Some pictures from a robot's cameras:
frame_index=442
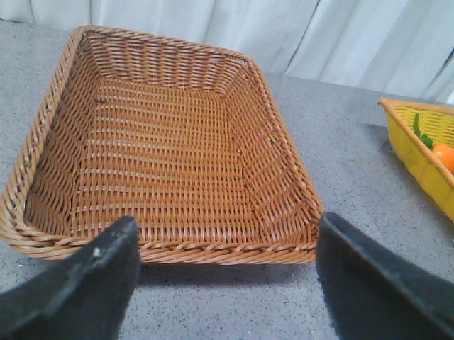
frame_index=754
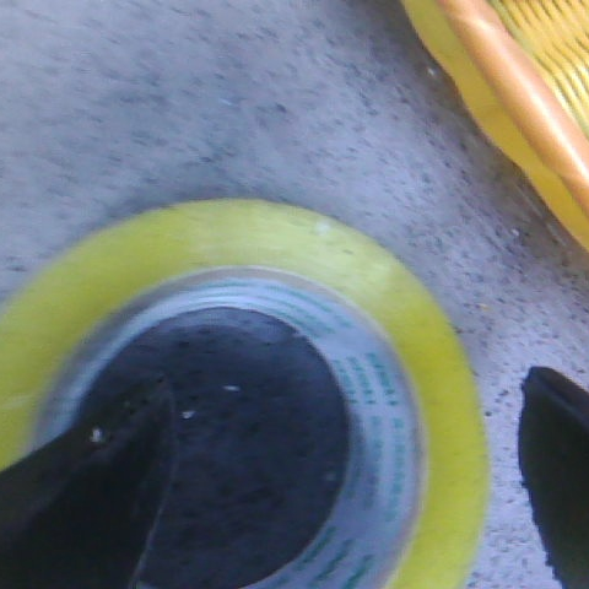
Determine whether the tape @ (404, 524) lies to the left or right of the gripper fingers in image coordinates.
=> Right.
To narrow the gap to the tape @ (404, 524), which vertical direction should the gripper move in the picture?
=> Down.
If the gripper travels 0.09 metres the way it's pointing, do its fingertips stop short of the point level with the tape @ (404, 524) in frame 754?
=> No.
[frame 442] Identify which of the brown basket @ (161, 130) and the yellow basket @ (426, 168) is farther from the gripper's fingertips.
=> The yellow basket.
